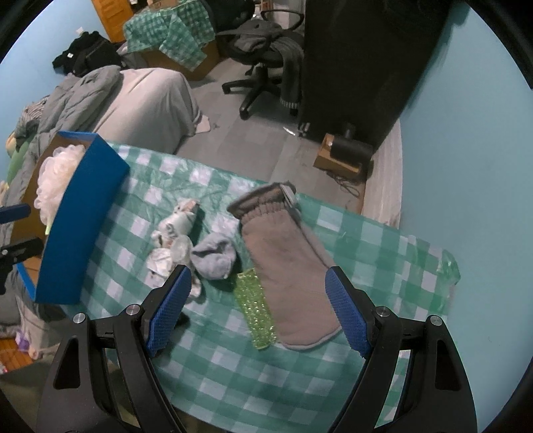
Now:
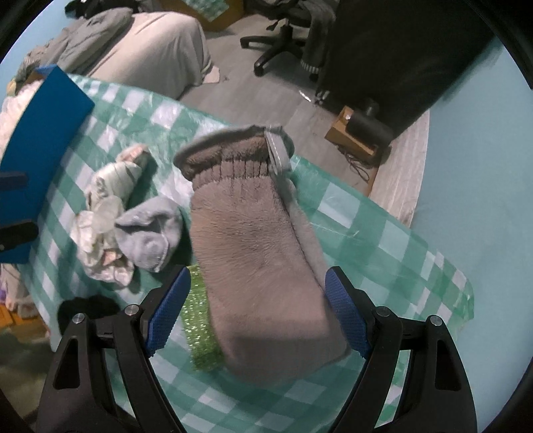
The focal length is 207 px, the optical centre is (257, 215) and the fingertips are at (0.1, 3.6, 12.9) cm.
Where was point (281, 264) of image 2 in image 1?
[302, 258]
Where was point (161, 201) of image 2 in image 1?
[219, 234]
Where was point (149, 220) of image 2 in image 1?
[216, 246]
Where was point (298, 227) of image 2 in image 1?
[307, 235]
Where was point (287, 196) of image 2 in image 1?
[297, 218]
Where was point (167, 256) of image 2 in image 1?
[231, 267]
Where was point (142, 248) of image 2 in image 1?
[215, 263]
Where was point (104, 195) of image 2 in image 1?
[174, 235]
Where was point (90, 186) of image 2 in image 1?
[158, 231]
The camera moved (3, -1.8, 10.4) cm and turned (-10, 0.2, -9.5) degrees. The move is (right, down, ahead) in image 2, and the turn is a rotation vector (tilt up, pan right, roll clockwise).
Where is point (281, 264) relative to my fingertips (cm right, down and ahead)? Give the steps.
Match in image 1: (302, 258)
Lens distortion: small
Corrected for the turn = (302, 258) rotated by (10, -0.2, 9.5) degrees = (296, 228)
Shift in y = 228 - 264 = -36 px
Pixels from centre = 228 - 215 = 13 px
Depth = (focal length · move down - pixels from centre · move ahead) / shift = (207 · (-1.8) - 13 · 10.4) / (-36) = (-372.6 - 135.2) / (-36) = -507.8 / (-36) = 14.1 cm
Right of the camera = (x - centre x) · depth / focal length = (281 - 257) · 14.1 / 207 = 1.6 cm
Down from the camera = (y - centre y) · depth / focal length = (264 - 215) · 14.1 / 207 = 3.3 cm
From the fingertips = (right, down, depth) - fingertips = (1.6, 3.3, 14.1) - (0.1, 3.6, 12.9) = (1.5, -0.3, 1.2) cm
Between the fingers? maybe
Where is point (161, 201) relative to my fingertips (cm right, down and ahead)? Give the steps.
Match in image 1: (219, 234)
Lens distortion: too large to triangulate
Depth ≈ 15.8 cm
Right of the camera ≈ -7.9 cm
Down from the camera ≈ -1.2 cm
From the fingertips = (right, down, depth) - fingertips = (-7.9, -1.2, 15.8) - (0.1, 3.6, 12.9) = (-8.0, -4.8, 2.9) cm
Between the fingers? no
